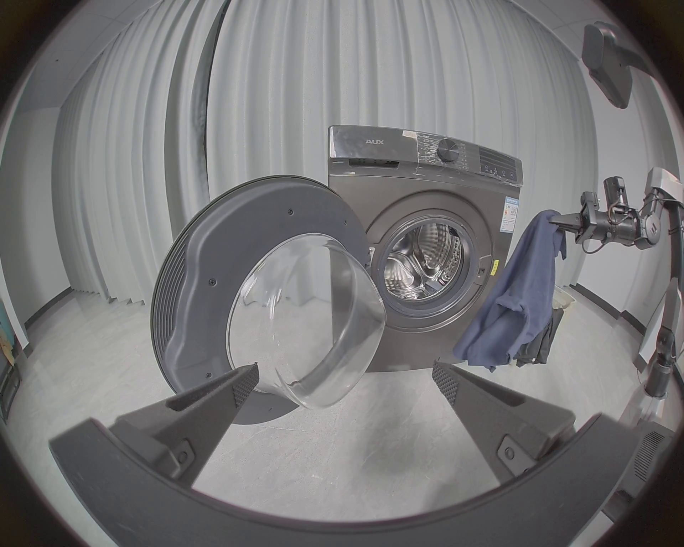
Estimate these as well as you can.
### How far into the scene is the surface at (501, 198), counting from the camera? Answer in a sentence.
The distance from the camera to the surface at (501, 198) is 424 mm.

### Please report the distance between the lens and the surface at (195, 251). Use a full sentence.
The distance between the camera and the surface at (195, 251) comes out to 152 mm.

### Measure the straight-line distance from the surface at (361, 220) to the surface at (263, 229). Answer in a sentence.
A string stretched from the surface at (361, 220) to the surface at (263, 229) would measure 310 mm.

### How much more remote from the camera is the surface at (434, 338) than the surface at (332, 268)? Answer in a sentence.
Measured from the camera, the surface at (434, 338) sits behind the surface at (332, 268) by 317 mm.

### Measure the straight-line distance from the surface at (374, 139) to the surface at (501, 198). Answer in a sentence.
The vector from the surface at (374, 139) to the surface at (501, 198) has a length of 416 mm.

### Check whether the distance from the camera to the surface at (263, 229) exceeds 400 mm. Answer yes or no.
No

### Distance of the surface at (332, 268) relative to the surface at (434, 338)? Answer in a sentence.
Measured in 3D, the distance from the surface at (434, 338) to the surface at (332, 268) is 545 mm.

### Is the surface at (374, 139) in excess of 600 mm from the lens? Answer yes or no.
No

